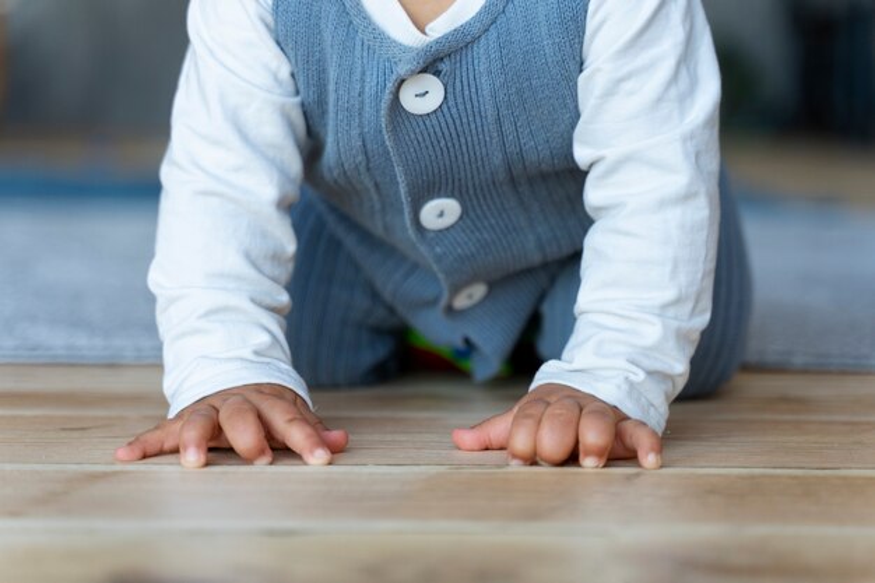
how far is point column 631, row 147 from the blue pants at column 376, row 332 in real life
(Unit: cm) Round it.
roughly 24 centimeters
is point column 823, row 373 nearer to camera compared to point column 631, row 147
no
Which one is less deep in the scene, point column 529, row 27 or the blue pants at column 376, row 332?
point column 529, row 27
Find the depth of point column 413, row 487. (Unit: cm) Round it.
roughly 75 centimeters
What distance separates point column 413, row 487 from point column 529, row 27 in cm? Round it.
roughly 21 centimeters
